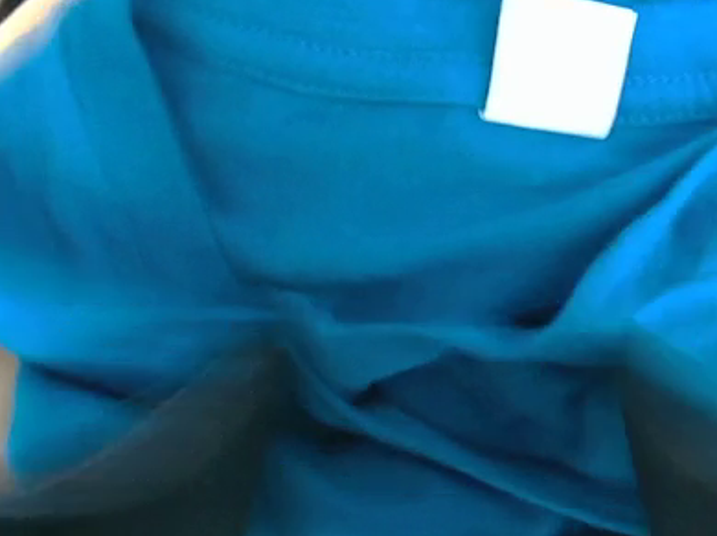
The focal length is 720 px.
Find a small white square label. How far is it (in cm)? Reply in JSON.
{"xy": [557, 61], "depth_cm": 13.1}
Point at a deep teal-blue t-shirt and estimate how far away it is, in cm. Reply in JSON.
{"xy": [418, 226], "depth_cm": 13.4}
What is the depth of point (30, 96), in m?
0.121
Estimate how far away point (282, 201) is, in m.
0.132
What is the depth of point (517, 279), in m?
0.137
